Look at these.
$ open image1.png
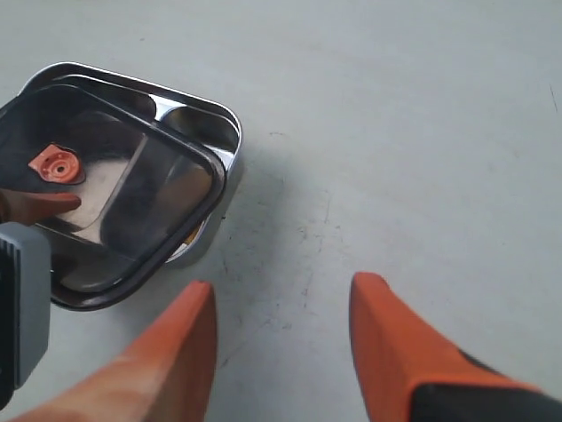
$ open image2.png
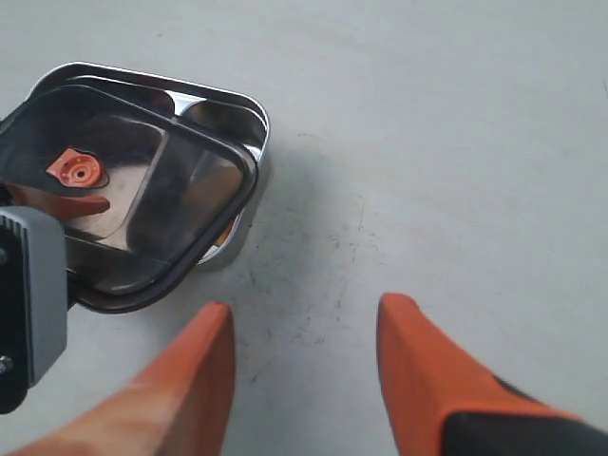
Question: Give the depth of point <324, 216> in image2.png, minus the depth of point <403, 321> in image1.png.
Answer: 31.3 cm

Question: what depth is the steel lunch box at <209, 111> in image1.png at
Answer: 38.1 cm

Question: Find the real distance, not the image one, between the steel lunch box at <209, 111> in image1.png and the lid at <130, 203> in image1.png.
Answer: 10.7 cm

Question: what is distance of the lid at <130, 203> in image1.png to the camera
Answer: 33.5 cm

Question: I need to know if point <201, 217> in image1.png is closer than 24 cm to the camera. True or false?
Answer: false

